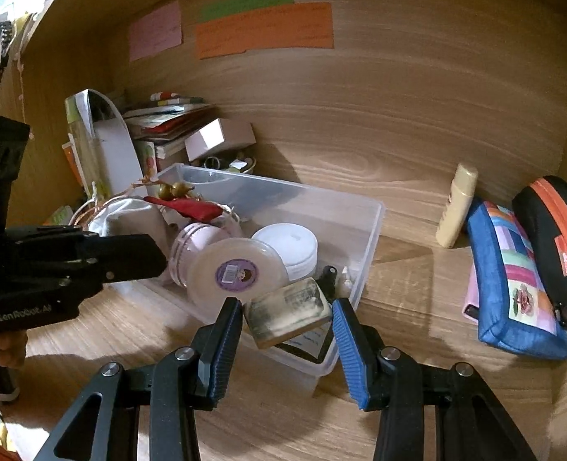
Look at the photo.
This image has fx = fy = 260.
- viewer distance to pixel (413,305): 21.1 cm
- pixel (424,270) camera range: 24.5 cm
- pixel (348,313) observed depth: 10.1 cm
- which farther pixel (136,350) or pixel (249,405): Pixel (136,350)
